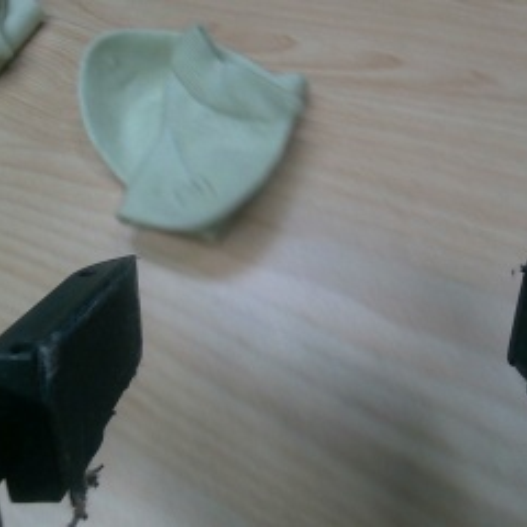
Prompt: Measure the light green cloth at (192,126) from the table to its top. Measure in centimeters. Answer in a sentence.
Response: It stands 2.2 cm high.

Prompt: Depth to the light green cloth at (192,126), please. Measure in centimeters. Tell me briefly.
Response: 18.1 cm or so.

